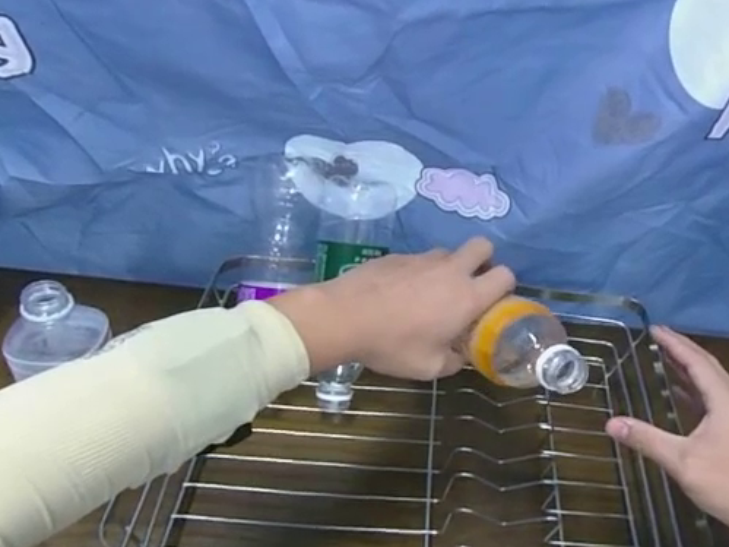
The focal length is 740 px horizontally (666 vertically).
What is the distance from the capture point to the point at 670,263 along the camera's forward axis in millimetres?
727

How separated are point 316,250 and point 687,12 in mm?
364

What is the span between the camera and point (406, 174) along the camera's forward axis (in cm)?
66.7

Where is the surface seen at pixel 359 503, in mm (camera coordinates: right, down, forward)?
(-3, 204, 594)

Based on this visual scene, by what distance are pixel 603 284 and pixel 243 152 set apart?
394mm

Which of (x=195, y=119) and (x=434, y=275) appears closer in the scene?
(x=434, y=275)

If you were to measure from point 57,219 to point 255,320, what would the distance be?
1.428ft

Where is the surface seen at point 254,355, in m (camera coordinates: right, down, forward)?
(-0.055, 0.047, 0.388)

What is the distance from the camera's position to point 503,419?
671 mm

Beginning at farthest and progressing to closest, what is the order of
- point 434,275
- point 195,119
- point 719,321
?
point 719,321 > point 195,119 > point 434,275

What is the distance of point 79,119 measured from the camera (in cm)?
59.8

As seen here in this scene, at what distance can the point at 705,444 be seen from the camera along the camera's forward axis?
1.442 feet

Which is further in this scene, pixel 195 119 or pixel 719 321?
pixel 719 321

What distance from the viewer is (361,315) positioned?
0.441m

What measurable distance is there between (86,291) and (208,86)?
37.6 centimetres

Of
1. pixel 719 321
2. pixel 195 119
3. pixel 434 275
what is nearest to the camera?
pixel 434 275

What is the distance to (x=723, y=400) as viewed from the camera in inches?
17.84

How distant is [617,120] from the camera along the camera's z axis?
567 mm

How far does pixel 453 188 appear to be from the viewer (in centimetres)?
67.0

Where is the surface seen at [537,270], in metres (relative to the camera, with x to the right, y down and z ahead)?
(0.172, -0.004, 0.715)

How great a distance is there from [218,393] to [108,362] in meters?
0.053

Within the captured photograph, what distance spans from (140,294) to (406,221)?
1.038ft
